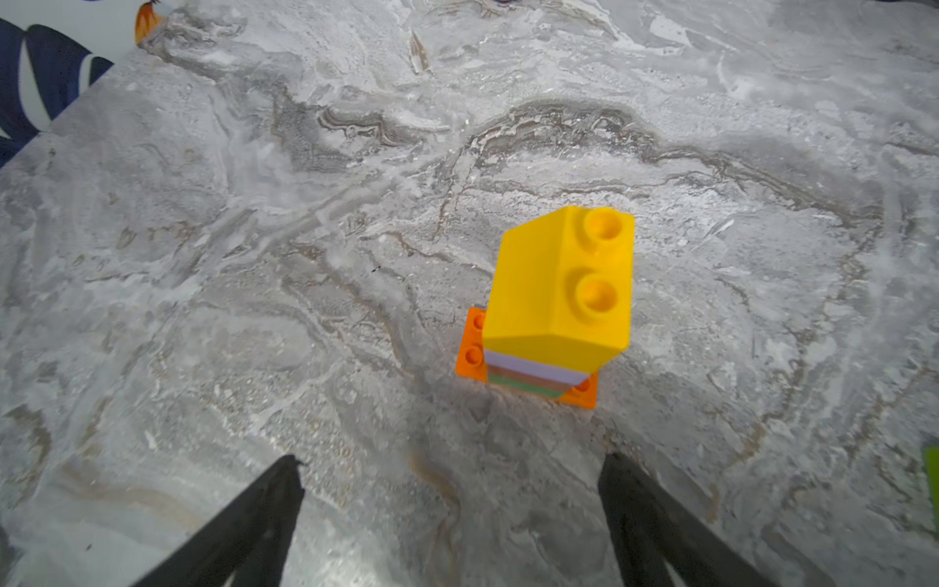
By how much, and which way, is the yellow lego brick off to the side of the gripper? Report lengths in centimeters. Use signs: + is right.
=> 2.7
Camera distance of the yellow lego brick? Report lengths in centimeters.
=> 8.6
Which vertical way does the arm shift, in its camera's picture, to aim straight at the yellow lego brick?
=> up
